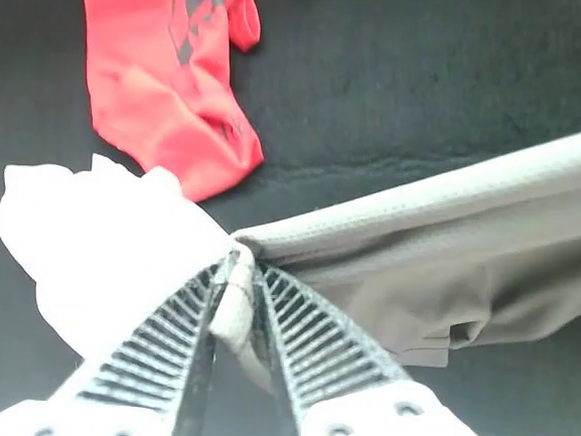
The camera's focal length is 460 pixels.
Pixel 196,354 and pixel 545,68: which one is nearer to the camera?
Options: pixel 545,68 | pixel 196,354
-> pixel 196,354
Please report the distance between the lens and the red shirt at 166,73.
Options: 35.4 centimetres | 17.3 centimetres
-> 35.4 centimetres
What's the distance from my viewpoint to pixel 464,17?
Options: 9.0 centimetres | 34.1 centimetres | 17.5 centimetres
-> 34.1 centimetres
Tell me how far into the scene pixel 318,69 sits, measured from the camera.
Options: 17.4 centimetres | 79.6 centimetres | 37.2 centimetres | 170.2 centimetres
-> 37.2 centimetres
